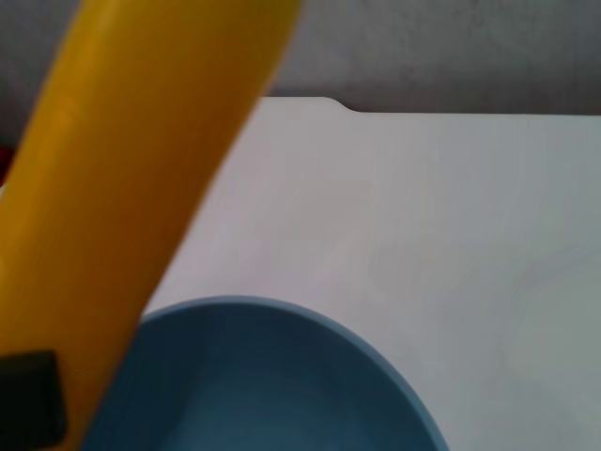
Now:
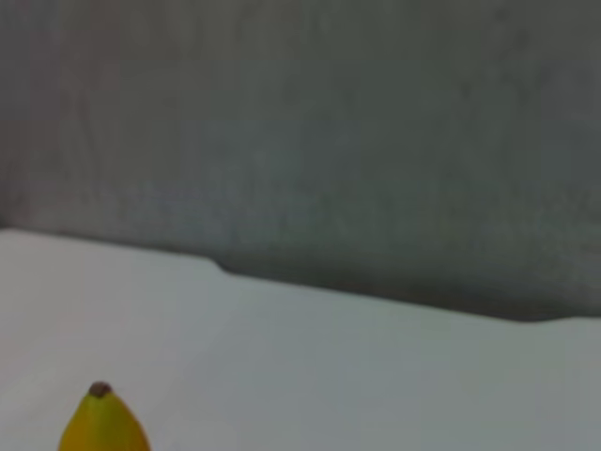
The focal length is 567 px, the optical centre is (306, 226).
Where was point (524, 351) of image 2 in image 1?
out of view
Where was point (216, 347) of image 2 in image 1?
[373, 213]
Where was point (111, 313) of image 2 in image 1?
[246, 187]
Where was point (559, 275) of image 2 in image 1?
out of view
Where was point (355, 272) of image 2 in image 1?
[520, 88]
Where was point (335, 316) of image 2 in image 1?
[507, 152]
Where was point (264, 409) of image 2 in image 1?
[453, 284]
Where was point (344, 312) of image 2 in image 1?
[517, 145]
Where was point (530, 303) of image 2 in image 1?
out of view
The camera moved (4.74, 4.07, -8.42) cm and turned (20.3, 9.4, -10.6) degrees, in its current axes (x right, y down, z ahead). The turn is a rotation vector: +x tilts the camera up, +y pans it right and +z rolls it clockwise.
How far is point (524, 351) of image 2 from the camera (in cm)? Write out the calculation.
In image 1: out of view, so can't triangulate
Depth ≈ 46.0 cm
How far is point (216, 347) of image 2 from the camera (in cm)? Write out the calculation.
In image 1: (373, 213)
Lens distortion: small
Corrected for the turn = (373, 213) rotated by (-20.3, -9.4, 10.6) degrees = (262, 424)
Disparity in y = 424 − 347 = 77 px
Pixels from centre = 424 − 226 = 198 px
Depth = (focal length × move down − pixels from centre × move ahead) ÷ disparity = (567 × 4.07 − 198 × (-8.42)) ÷ 77 = (2307.69 − (-1667.16)) ÷ 77 = 3974.85 ÷ 77 = 51.6 cm
